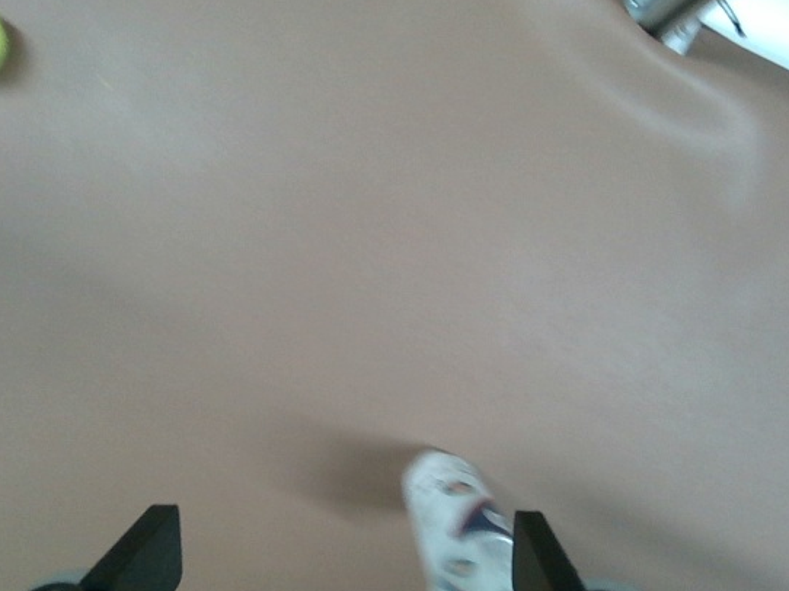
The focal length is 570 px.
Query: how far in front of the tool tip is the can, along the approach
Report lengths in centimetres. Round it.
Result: 24
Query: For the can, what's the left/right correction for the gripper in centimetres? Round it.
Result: right by 7
